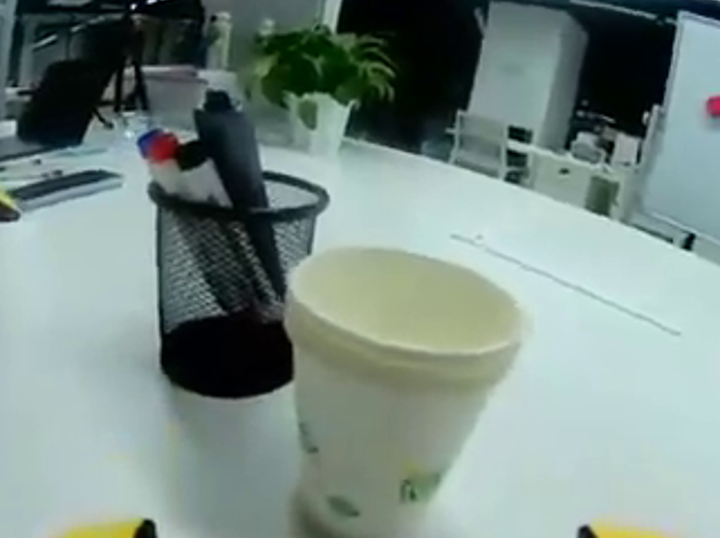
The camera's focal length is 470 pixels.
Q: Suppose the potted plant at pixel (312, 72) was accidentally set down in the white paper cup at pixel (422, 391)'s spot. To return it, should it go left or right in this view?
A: left
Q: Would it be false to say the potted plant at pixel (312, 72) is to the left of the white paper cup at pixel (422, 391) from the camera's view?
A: no
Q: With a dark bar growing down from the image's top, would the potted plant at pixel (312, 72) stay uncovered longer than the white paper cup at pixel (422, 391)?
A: no
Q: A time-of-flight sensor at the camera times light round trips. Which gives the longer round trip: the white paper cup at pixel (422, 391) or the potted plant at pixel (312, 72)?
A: the potted plant
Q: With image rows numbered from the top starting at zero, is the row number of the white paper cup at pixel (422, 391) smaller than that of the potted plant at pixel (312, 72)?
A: no
